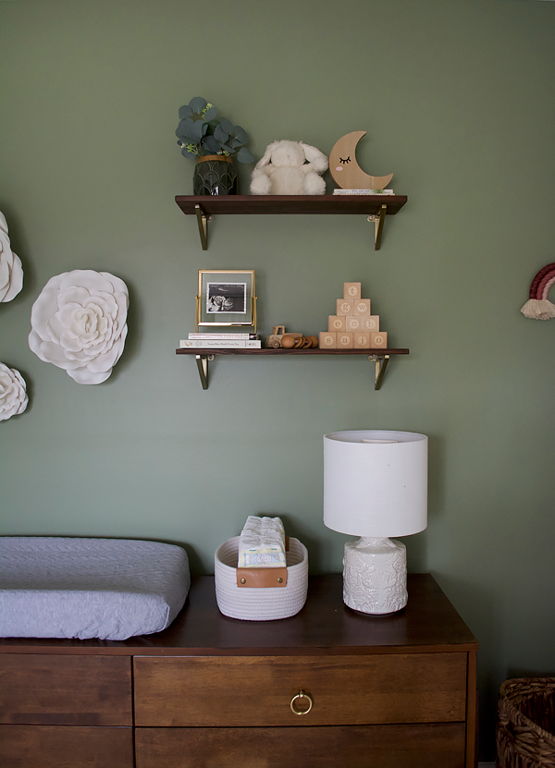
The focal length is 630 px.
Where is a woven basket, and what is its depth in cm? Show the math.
Location: (260, 596)
Endpoints: (215, 585), (307, 587)
Size in pixels = √((307 − 215)² + (587 − 585)²) = 92 px
Real size ≈ 21.5 cm
Depth = focal length × real size / size in pixels = 630 × 21.5 / 92 = 147.2 cm
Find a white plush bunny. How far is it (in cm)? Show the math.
Location: (289, 170)
Endpoints: (251, 176), (326, 164)
Size in pixels = √((326 − 251)² + (176 − 164)²) = 76 px
Real size ≈ 20.8 cm
Depth = focal length × real size / size in pixels = 630 × 20.8 / 76 = 172.4 cm
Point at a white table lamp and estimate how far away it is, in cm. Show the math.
Location: (376, 509)
Endpoints: (374, 430), (376, 613)
Size in pixels = √((376 − 374)² + (613 − 430)²) = 183 px
Real size ≈ 43.2 cm
Depth = focal length × real size / size in pixels = 630 × 43.2 / 183 = 148.7 cm
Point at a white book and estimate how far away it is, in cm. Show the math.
Location: (219, 344)
Endpoints: (179, 343), (261, 344)
Size in pixels = √((261 − 179)² + (344 − 343)²) = 82 px
Real size ≈ 20.8 cm
Depth = focal length × real size / size in pixels = 630 × 20.8 / 82 = 159.8 cm
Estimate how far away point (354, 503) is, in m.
1.47
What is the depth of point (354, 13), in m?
1.74
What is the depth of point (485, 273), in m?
1.76
